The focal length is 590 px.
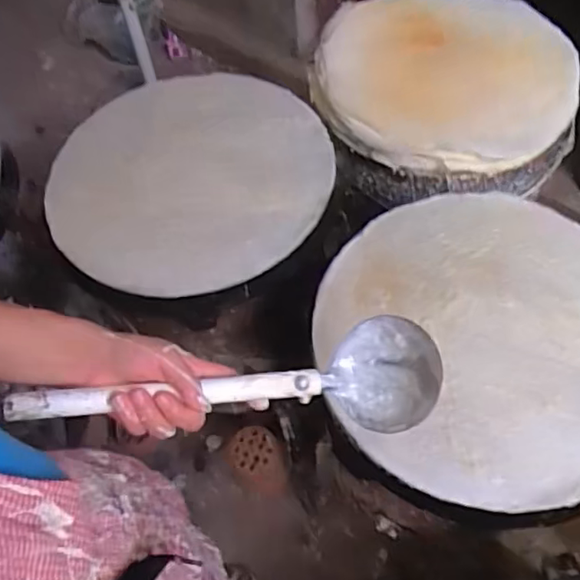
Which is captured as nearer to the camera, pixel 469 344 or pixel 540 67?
pixel 469 344

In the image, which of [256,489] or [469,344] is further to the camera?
[256,489]

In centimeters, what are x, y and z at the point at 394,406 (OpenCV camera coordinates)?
(8.9, 9.8, 49.7)

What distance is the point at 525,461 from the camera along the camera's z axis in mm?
581

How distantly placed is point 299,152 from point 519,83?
38.2 centimetres

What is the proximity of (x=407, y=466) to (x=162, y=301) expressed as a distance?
13.66 inches

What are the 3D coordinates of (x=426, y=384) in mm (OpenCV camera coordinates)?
(112, 78, 481)

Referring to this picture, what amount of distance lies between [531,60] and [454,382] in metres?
0.592

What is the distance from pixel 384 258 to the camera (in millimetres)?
709

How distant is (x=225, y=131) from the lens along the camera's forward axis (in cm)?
87.2

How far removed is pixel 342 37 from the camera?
941 millimetres

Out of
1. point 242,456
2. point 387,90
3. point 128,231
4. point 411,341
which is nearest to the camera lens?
point 411,341

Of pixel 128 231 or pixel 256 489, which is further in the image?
pixel 256 489

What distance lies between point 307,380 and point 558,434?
0.279 m

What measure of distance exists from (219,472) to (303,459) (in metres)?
0.234

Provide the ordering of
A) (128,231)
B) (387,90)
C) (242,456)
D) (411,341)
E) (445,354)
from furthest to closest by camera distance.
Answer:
(242,456)
(387,90)
(128,231)
(445,354)
(411,341)

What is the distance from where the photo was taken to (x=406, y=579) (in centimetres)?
123.2

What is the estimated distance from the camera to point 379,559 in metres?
1.263

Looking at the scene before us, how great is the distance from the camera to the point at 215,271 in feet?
2.365

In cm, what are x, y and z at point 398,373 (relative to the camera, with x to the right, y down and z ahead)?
(9.4, 7.2, 50.9)

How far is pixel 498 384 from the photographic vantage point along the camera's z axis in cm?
61.6

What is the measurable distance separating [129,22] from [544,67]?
1.671 m

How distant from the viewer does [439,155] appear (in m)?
0.844
